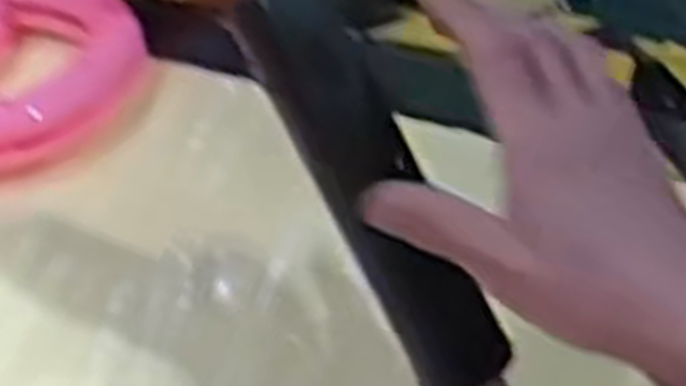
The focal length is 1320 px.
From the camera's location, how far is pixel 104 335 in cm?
61.9

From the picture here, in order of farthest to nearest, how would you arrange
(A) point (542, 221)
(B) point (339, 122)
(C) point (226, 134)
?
(C) point (226, 134) → (B) point (339, 122) → (A) point (542, 221)

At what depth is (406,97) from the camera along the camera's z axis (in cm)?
73.2

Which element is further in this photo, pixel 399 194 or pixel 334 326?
pixel 334 326

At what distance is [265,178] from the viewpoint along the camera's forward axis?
2.283 ft

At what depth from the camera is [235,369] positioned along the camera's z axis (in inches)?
23.98

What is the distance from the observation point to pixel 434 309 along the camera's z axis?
0.527 metres

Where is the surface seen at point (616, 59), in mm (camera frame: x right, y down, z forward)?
(161, -79, 774)

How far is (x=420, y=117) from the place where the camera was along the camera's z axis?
2.418ft

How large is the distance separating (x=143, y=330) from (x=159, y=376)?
0.033m

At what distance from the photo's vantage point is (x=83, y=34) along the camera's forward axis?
770mm

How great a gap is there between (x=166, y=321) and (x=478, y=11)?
0.238 m

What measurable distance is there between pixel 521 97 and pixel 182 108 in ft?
0.955

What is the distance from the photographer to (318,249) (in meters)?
0.652

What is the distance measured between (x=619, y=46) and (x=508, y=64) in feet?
1.084

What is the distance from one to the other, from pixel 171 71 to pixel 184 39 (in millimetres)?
93

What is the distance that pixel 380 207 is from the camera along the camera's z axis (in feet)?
1.483

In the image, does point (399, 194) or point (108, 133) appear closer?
point (399, 194)

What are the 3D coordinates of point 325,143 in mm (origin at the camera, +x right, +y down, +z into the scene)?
(-7, -19, 522)

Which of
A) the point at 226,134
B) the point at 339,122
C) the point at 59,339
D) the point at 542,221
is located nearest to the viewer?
the point at 542,221

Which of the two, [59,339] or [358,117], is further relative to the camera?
[59,339]

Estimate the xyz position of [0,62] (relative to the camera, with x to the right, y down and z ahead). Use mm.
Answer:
(-197, -75, 771)

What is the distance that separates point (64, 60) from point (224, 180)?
0.143 meters
